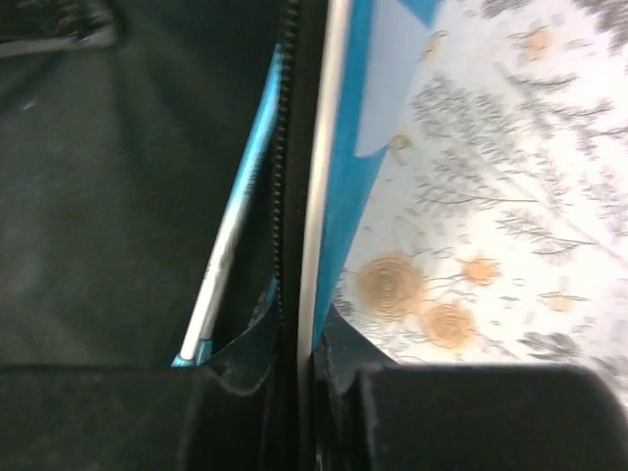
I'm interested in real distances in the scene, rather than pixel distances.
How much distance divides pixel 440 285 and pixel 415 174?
0.07 metres

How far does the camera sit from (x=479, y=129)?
0.814 feet

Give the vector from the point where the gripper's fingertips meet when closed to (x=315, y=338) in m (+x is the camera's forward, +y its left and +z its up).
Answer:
(-0.056, -0.004, -0.002)

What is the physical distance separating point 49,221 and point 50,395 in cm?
31.0

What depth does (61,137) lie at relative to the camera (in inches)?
11.29

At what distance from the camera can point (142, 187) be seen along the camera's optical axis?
279 millimetres

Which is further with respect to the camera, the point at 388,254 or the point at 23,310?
the point at 23,310

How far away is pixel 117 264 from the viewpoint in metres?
0.28

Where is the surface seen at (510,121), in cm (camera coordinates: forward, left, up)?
(24.5, -11.3, 6.6)

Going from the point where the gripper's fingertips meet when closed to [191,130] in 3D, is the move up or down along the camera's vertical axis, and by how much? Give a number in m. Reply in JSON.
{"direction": "up", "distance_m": 0.088}

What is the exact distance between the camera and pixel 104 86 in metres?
0.28

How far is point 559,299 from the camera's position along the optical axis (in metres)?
0.25

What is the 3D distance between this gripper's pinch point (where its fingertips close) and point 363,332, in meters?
0.13

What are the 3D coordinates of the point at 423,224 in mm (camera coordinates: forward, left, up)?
(256, -65, 7)

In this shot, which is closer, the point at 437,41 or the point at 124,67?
the point at 437,41

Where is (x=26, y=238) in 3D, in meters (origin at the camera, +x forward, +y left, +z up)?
(0.297, 0.206, -0.002)

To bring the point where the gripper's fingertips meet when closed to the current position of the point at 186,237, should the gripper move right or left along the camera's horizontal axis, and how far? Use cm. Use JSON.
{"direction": "left", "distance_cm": 7.8}

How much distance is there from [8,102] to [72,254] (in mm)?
115

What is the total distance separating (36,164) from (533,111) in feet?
1.06

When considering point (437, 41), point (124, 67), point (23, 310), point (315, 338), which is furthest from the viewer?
point (23, 310)

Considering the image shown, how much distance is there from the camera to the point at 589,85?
238mm

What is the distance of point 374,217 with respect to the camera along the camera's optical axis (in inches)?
10.26

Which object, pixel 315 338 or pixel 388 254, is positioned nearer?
pixel 315 338

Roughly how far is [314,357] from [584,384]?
0.199ft

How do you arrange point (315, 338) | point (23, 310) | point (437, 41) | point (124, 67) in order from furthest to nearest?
point (23, 310), point (124, 67), point (437, 41), point (315, 338)

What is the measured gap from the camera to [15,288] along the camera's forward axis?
300mm

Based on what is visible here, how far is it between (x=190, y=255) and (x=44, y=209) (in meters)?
0.12
